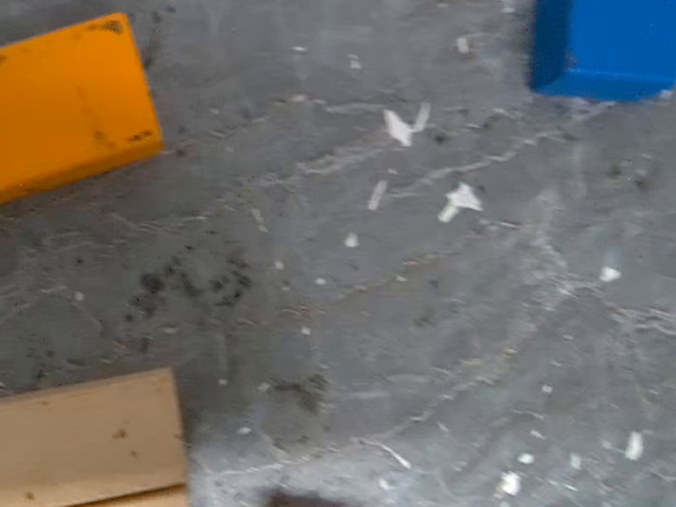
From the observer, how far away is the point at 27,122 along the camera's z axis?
0.409ft

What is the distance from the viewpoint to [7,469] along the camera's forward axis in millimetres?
119

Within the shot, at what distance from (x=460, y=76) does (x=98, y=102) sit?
94 millimetres

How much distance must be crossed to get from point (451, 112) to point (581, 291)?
0.06 metres

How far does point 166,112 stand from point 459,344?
9.6 cm

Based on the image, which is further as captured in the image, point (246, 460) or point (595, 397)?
point (595, 397)

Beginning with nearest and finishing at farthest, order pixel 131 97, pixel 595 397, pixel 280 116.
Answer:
pixel 131 97 → pixel 280 116 → pixel 595 397

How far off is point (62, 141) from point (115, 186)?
0.02 m

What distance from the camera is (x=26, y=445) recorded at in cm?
12.1

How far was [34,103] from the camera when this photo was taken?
125 mm

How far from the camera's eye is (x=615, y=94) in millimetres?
179

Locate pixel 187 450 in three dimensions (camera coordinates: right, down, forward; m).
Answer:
(-0.039, 0.047, 0.145)

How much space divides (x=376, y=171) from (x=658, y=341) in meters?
0.09

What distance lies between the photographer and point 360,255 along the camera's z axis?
0.16 m

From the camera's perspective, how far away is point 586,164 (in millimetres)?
181

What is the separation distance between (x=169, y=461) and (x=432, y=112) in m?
0.11

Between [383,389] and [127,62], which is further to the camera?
[383,389]

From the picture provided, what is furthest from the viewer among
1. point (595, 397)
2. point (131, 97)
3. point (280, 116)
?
point (595, 397)

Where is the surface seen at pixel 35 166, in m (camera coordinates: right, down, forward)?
(-0.068, -0.019, 0.125)

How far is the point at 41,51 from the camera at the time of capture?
0.415ft

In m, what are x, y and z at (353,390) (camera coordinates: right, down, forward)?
(0.003, 0.034, 0.159)

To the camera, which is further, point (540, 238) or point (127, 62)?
point (540, 238)

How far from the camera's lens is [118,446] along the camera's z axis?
12.7 centimetres
